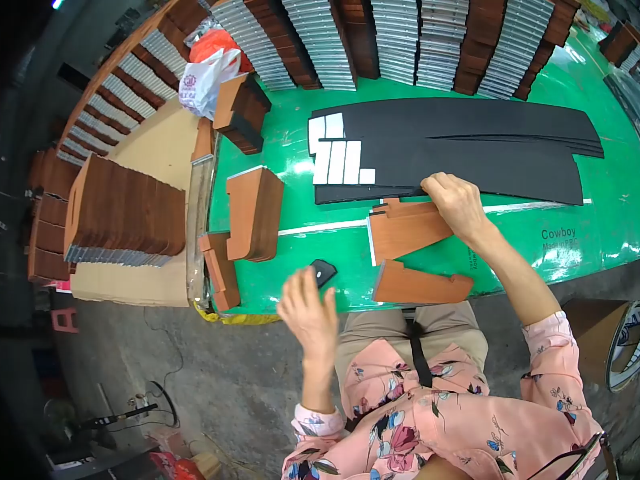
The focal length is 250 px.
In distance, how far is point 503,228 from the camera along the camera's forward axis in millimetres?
350

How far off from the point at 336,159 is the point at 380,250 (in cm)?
18.7

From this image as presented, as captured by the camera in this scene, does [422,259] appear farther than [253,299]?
No

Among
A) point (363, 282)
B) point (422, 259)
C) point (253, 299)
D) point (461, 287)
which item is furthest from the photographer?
point (253, 299)

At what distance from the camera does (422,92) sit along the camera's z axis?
432mm

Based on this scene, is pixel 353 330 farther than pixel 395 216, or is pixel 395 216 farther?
pixel 353 330

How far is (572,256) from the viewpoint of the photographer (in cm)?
28.7

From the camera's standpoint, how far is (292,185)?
0.478 metres

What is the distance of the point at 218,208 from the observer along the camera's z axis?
0.532m

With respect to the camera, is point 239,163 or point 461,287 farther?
point 239,163

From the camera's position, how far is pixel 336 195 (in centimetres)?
42.9

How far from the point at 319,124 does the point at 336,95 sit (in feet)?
0.355

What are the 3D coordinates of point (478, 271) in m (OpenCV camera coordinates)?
(0.269, 0.054, 0.352)

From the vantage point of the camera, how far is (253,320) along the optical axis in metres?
1.047

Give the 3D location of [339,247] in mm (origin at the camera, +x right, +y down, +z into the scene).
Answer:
(35, 13, 436)

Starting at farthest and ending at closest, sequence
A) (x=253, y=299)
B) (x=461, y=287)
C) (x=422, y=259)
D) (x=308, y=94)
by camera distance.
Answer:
(x=308, y=94) → (x=253, y=299) → (x=422, y=259) → (x=461, y=287)

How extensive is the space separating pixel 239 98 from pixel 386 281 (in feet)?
1.499

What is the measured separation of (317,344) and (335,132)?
1.251 ft

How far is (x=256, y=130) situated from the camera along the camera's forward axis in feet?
1.664

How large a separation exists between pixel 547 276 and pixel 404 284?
11.68 inches

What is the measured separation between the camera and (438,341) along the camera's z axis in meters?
0.440

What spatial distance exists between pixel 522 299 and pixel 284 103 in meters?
0.624

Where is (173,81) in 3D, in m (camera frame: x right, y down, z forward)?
(-0.549, -0.563, 0.628)
